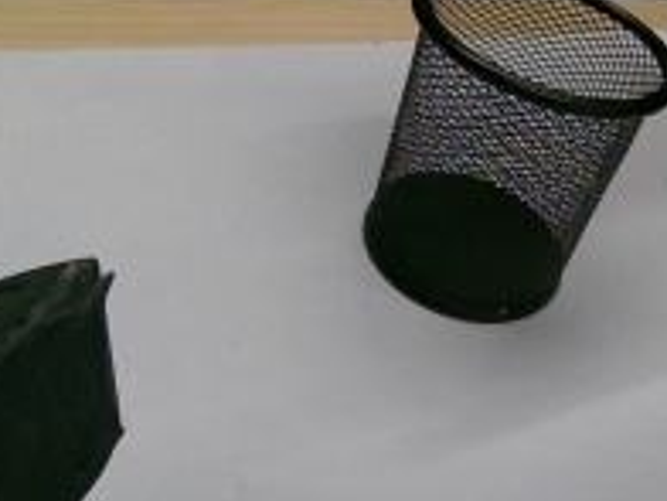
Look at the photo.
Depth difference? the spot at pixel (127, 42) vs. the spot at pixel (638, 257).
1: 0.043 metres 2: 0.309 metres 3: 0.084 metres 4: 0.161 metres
3
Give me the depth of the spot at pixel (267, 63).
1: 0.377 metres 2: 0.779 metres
1
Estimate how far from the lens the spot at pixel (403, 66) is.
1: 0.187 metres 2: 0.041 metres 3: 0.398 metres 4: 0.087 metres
3
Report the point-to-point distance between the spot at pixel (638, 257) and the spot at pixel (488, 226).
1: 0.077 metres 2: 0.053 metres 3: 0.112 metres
3
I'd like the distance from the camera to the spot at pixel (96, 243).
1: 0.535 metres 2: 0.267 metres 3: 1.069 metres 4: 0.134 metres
2
